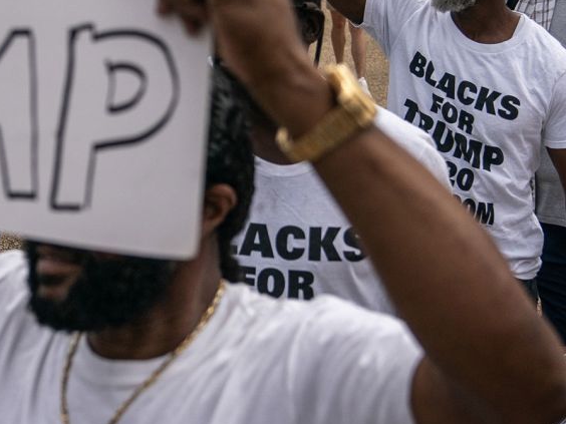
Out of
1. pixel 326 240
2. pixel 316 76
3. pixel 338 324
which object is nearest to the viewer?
pixel 316 76

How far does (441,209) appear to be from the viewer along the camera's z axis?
1280mm

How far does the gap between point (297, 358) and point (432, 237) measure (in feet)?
1.14

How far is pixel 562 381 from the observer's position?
1.33 metres

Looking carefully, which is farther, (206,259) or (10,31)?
(206,259)

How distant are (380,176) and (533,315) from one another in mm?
226

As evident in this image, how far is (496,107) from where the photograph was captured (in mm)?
3631

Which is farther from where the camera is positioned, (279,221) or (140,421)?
(279,221)

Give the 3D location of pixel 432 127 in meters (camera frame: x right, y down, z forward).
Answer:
(0.45, -0.26, 3.79)

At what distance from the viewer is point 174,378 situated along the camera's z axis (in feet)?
5.31

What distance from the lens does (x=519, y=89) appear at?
3626 millimetres

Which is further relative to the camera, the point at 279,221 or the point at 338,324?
the point at 279,221

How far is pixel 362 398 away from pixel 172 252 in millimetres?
322

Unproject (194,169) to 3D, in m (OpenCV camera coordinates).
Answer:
(-0.09, -0.04, 1.31)

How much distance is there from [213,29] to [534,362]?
0.48 metres

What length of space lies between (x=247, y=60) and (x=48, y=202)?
0.27 meters

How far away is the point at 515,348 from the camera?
4.23 feet

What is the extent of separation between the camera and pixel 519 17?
3813 mm

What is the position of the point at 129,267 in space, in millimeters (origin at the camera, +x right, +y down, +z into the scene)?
(-187, 68, 1570)

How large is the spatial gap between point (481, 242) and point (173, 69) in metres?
0.36

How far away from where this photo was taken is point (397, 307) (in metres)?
1.31

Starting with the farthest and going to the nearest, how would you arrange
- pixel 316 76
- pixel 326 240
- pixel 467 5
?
pixel 467 5
pixel 326 240
pixel 316 76

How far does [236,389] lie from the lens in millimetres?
1575
